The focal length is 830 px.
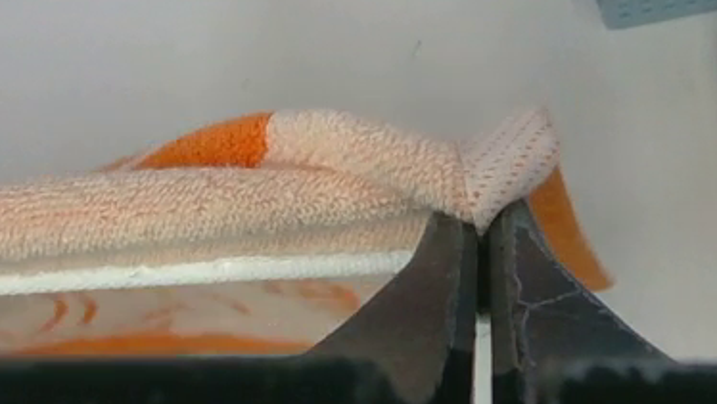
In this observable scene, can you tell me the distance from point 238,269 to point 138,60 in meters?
0.566

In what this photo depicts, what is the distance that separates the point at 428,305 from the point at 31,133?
2.220 feet

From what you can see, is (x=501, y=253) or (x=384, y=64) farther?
(x=384, y=64)

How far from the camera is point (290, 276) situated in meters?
0.166

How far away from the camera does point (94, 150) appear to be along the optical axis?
0.687 meters

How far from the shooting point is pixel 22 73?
0.733 metres

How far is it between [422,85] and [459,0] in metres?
0.071

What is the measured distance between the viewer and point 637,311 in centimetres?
50.9

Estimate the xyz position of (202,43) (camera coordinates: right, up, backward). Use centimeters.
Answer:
(-12.2, 12.8, -67.8)

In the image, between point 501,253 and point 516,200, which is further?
point 516,200

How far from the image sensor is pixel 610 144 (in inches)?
21.25

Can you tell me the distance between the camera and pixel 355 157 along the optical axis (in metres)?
0.151

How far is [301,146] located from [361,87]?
46.6 centimetres

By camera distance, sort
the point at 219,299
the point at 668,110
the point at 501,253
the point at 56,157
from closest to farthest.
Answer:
1. the point at 501,253
2. the point at 219,299
3. the point at 668,110
4. the point at 56,157

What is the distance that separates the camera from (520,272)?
0.102 metres

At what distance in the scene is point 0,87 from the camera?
73.7 centimetres

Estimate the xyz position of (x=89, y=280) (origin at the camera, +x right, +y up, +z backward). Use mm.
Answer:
(-51, -14, -172)

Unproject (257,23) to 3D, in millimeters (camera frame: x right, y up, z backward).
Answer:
(-77, 142, -665)

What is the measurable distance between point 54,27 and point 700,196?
54.4 cm

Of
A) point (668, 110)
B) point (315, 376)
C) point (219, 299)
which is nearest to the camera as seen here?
point (315, 376)

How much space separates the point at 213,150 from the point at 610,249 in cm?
40.2

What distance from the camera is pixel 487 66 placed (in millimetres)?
585

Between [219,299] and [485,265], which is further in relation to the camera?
[219,299]
